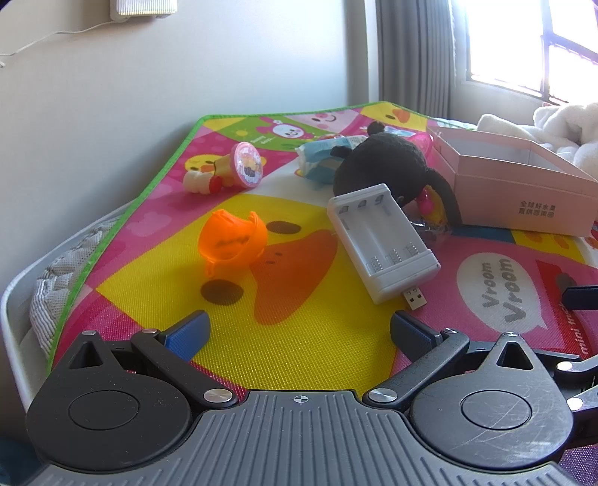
**Is the point at (467, 198) nearer to the point the photo was taken from than the point at (130, 128)? (yes/no)**
yes

**Depth-wise, the point at (207, 228) or the point at (202, 368): which comes first?**
the point at (202, 368)

**From where this photo was taken, how far away is the point at (333, 36)?**
~0.922 meters

**In the actual world, the point at (130, 128) is how far from the point at (202, 368)?**
~0.451 meters

**What distance separates the point at (164, 292) from the camera?**
~0.162 meters

**Distance from the point at (467, 198) to the point at (164, 292)?**
~0.257 meters

**I'd like the distance from the camera to the point at (283, 388).**
~0.113 meters

